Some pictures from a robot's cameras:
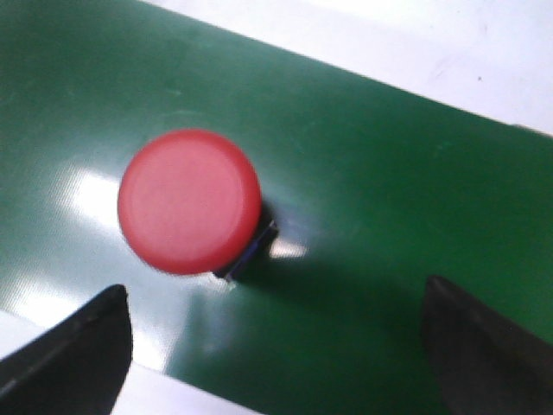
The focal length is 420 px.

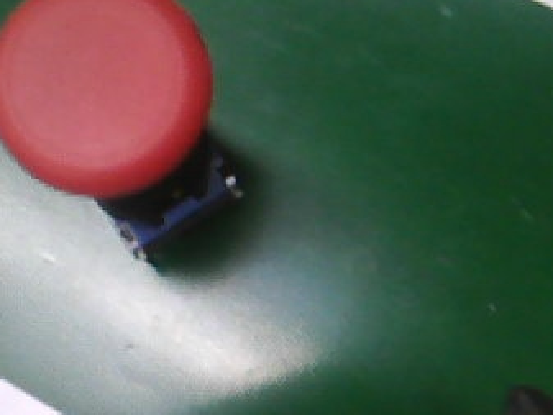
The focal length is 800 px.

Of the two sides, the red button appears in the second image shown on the left.
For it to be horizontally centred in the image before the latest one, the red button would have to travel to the right.
